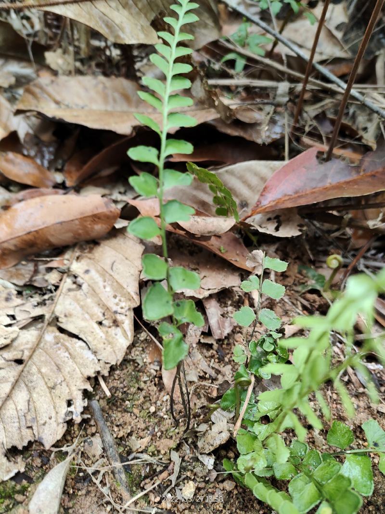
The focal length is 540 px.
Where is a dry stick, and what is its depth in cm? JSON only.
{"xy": [271, 64], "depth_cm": 36.9}
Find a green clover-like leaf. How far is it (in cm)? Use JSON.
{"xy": [359, 473], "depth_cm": 20.5}
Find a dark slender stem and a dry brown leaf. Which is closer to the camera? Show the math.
Dark slender stem: pixel (358, 258), depth ~ 29.8 cm
Dry brown leaf: pixel (94, 101), depth ~ 34.1 cm
Comparison: 29.8 < 34.1
Closer to the camera: dark slender stem
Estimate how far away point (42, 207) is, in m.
0.291
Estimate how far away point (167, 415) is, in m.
0.247
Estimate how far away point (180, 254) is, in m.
0.291
